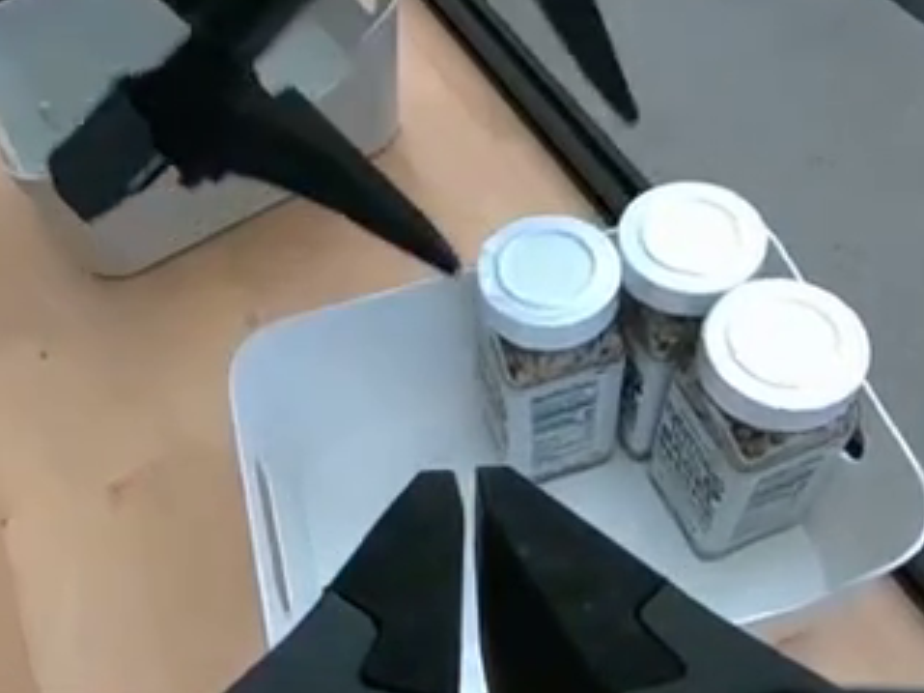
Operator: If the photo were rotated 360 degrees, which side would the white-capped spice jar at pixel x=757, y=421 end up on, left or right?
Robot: right
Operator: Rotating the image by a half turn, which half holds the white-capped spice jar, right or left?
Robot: left
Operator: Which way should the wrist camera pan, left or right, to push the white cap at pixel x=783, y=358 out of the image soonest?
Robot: left
